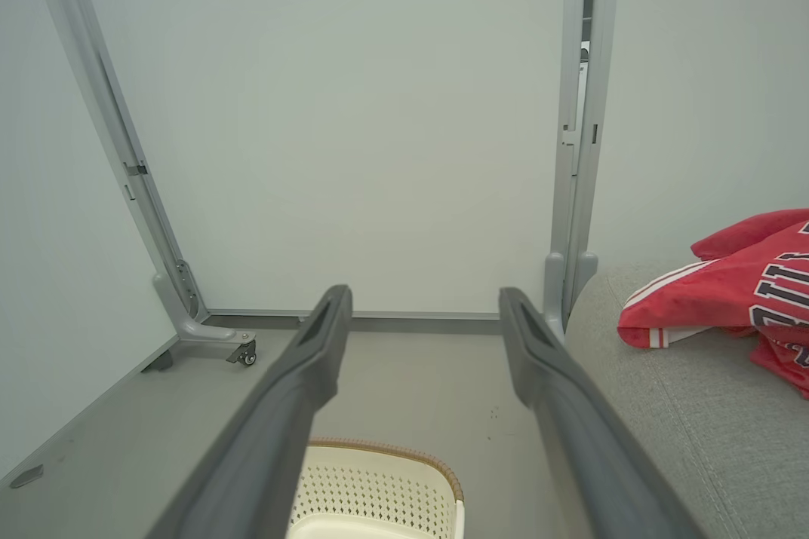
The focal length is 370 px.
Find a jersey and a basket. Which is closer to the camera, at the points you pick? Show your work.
Jersey: pixel (789, 280), depth ≈ 25.0 cm
Basket: pixel (379, 491), depth ≈ 52.3 cm
Comparison: 25.0 < 52.3
Closer to the camera: jersey
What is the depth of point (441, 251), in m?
0.853
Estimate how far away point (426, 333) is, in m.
0.974
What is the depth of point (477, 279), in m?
0.868
